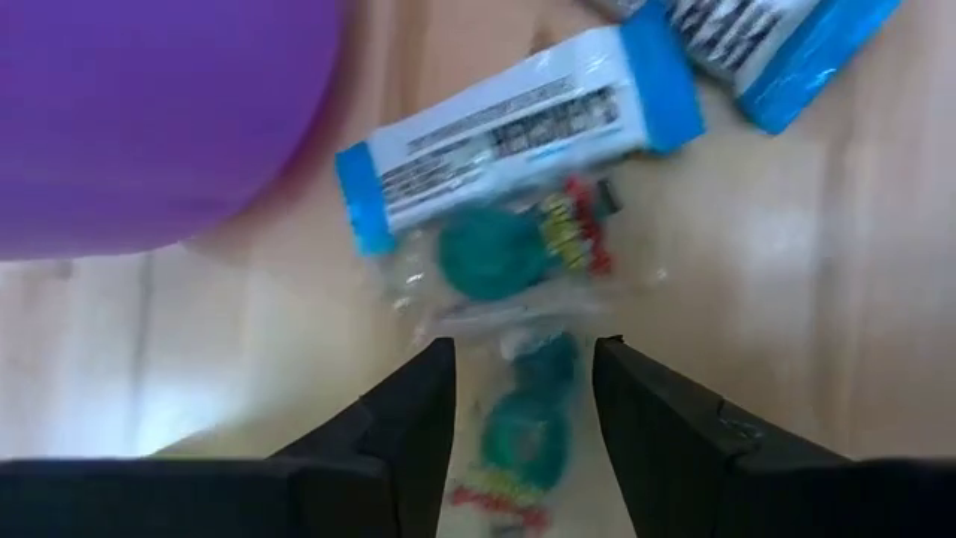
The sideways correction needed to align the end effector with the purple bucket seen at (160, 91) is 71 mm to the left.
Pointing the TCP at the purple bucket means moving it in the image up.
